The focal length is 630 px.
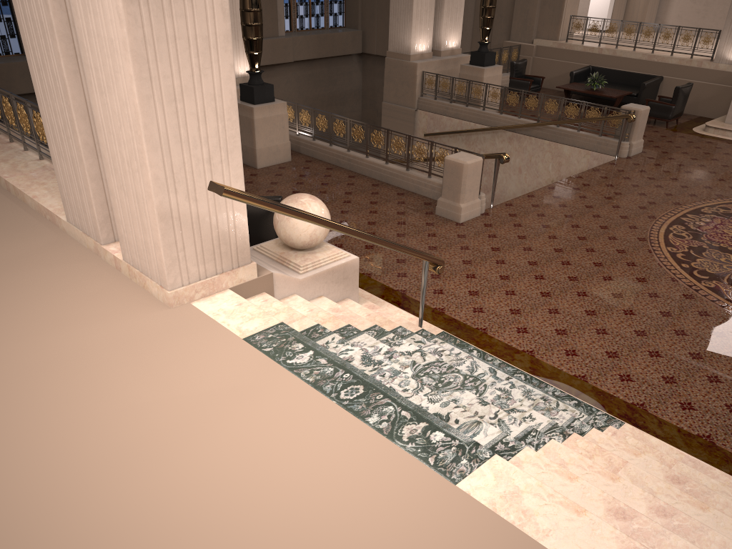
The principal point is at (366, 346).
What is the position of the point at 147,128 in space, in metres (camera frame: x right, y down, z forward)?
(-1.33, -1.33, 3.83)

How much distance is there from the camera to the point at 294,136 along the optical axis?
11.1 meters

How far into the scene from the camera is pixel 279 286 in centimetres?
509

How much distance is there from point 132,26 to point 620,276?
572 centimetres

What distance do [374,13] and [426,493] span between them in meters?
20.7

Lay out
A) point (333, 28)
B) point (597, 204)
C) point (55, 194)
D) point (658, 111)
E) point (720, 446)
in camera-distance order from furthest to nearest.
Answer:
point (333, 28) > point (658, 111) > point (597, 204) > point (55, 194) > point (720, 446)

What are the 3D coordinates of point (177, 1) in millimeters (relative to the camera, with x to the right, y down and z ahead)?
(-1091, -2002, 3647)

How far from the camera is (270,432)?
3.36m

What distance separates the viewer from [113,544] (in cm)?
272

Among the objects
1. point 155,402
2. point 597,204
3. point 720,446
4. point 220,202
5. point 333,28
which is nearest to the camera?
point 155,402

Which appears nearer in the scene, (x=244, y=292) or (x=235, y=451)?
(x=235, y=451)

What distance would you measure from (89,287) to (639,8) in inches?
794

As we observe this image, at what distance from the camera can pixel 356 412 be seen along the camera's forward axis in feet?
11.6

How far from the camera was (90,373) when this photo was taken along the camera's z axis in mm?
3776

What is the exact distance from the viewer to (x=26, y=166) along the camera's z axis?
6.67 meters

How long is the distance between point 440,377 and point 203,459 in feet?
5.78

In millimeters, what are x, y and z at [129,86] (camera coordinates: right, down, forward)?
(-1401, -1541, 3723)

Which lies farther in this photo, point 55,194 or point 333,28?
point 333,28

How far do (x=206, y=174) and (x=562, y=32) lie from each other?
598 inches

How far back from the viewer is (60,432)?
131 inches

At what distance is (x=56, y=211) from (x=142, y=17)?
2.63 m

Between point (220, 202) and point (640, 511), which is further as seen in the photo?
point (220, 202)

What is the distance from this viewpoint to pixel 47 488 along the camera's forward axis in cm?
299
